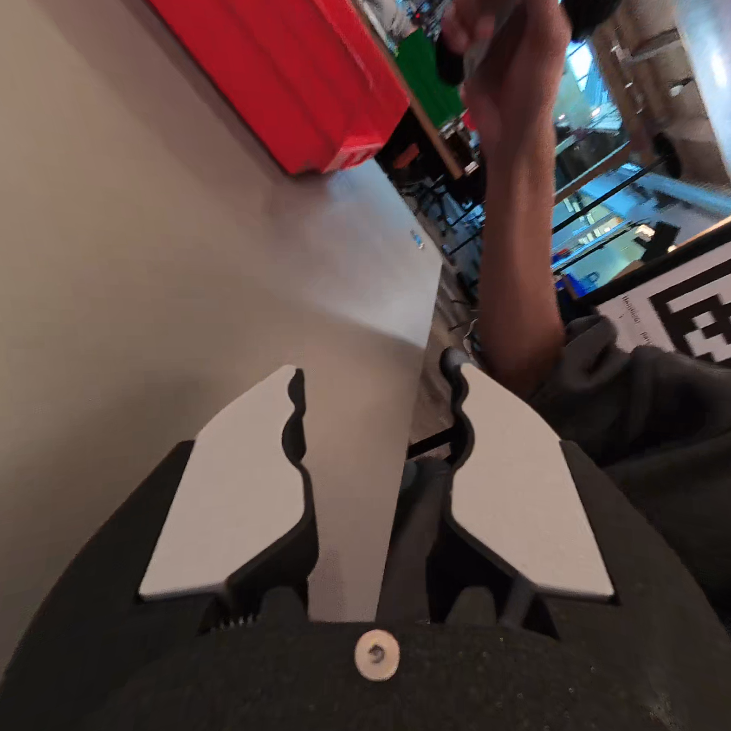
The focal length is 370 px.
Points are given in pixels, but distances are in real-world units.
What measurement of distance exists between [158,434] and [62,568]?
0.052m

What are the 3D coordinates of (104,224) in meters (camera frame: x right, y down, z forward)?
(-0.118, -0.062, 0.181)

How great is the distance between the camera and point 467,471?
8.0 cm

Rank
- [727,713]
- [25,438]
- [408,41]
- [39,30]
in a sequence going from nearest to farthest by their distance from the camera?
[727,713], [25,438], [39,30], [408,41]

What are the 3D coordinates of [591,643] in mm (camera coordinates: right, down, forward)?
(32, 40, 49)

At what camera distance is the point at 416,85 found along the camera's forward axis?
58.25 inches

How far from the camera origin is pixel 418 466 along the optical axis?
376mm

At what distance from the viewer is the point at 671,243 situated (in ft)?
6.652

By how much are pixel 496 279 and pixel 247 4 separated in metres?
0.308

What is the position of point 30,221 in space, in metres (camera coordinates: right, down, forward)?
(-0.129, -0.054, 0.157)

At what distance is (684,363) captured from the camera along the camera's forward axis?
0.337m

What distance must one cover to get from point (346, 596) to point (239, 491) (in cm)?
12.9

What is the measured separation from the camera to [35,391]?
0.126 m

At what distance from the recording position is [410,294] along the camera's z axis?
0.458 m

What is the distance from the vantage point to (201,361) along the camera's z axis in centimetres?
18.1

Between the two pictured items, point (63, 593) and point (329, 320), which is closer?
point (63, 593)

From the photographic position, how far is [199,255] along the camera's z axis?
0.711 feet

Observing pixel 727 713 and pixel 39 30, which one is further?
pixel 39 30

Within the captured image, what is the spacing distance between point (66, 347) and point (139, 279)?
0.168 feet

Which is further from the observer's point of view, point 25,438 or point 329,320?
point 329,320

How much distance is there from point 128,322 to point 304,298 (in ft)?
0.427

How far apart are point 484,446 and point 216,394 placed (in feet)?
0.440

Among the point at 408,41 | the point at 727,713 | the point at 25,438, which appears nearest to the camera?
the point at 727,713
